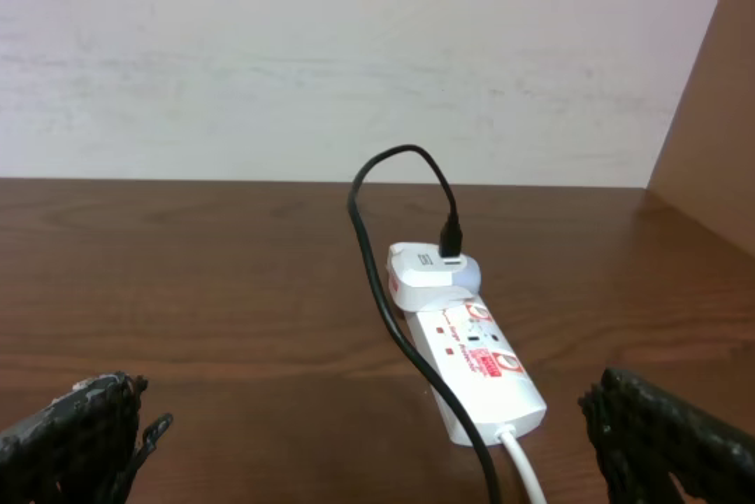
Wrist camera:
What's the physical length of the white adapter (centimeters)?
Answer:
From one end to the other, the white adapter is roughly 15.5 centimetres.
